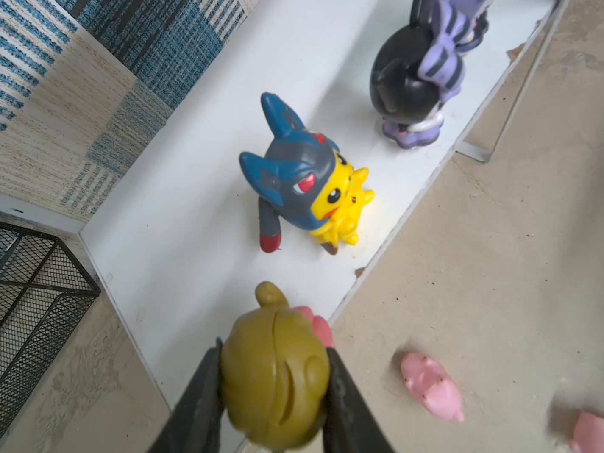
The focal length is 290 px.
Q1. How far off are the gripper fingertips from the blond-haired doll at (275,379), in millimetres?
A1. 19

